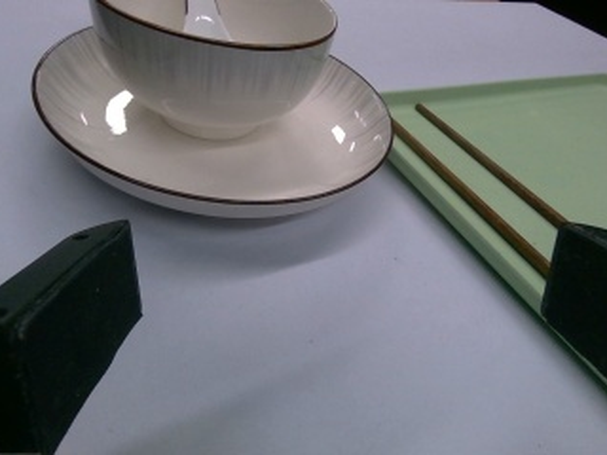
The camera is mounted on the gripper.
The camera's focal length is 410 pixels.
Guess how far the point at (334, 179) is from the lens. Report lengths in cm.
21.8 cm
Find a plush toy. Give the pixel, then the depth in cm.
no plush toy in this image
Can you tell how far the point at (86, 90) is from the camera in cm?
21.3 cm
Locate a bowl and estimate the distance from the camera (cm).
(213, 52), 15.6 cm
